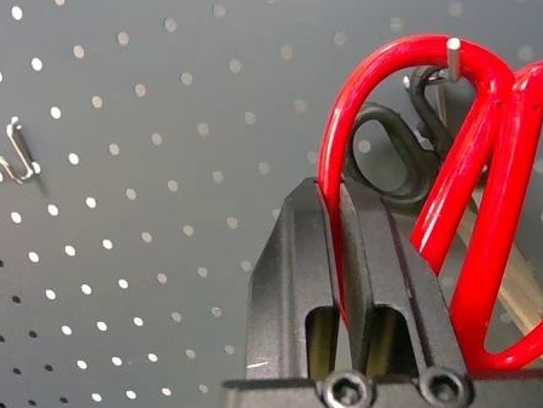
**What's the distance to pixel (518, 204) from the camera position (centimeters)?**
Approx. 10.2 cm.

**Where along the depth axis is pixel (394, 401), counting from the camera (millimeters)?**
Approx. 62 mm.

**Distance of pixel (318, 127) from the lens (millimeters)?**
Approx. 233 mm.

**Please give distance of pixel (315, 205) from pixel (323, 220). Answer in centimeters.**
Approx. 0.8 cm.

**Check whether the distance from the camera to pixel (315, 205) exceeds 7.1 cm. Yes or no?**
Yes.

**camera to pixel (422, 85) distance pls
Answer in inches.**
Approx. 8.0 in.

